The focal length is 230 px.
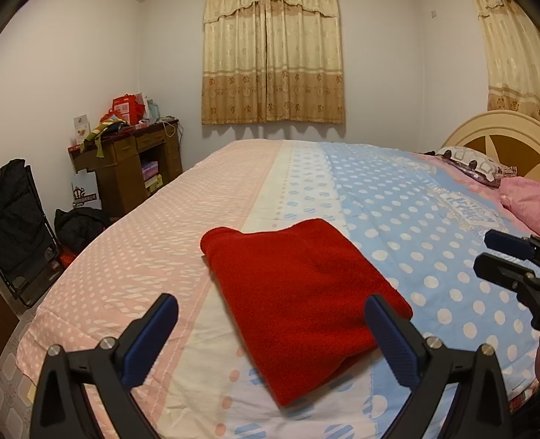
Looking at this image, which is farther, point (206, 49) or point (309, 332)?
point (206, 49)

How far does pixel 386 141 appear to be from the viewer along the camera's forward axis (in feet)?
6.499

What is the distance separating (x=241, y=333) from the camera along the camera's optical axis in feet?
0.715

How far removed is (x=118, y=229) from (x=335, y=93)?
6.863 ft

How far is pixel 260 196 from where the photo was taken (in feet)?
1.898

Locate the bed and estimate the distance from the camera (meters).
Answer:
(166,260), 0.320 meters

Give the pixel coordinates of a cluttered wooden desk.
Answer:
[130, 161]

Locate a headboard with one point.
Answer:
(514, 136)

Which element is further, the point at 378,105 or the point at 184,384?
the point at 378,105

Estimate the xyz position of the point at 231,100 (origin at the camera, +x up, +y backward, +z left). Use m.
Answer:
(1.168, -1.952, 0.377)

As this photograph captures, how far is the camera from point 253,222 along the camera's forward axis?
1.494ft

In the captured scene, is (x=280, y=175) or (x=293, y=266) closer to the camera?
(x=293, y=266)

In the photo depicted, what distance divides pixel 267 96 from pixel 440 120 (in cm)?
166.0

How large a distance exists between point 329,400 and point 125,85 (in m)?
2.727

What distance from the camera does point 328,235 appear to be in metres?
0.295

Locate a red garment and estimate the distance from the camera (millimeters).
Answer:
(298, 293), 214 millimeters

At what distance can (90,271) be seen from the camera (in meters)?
0.283

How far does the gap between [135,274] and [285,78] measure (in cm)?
209.5

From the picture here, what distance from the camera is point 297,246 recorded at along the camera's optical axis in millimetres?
284

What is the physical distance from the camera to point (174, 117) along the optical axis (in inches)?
81.31

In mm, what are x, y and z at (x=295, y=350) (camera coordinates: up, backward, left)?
(-108, -162, -21)
